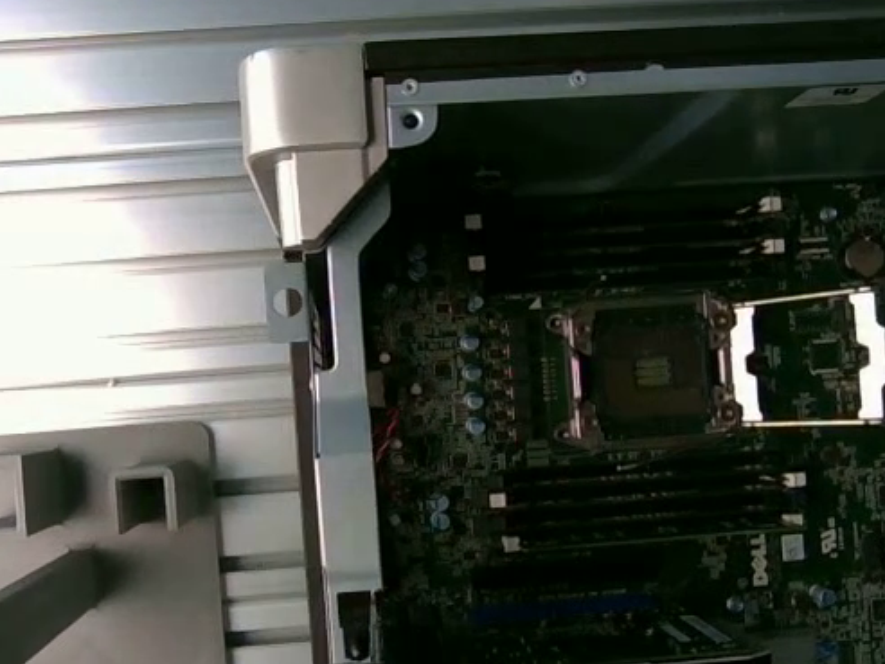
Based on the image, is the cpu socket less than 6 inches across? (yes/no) Yes.
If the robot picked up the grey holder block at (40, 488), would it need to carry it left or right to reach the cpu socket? right
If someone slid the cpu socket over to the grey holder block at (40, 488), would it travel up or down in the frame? down
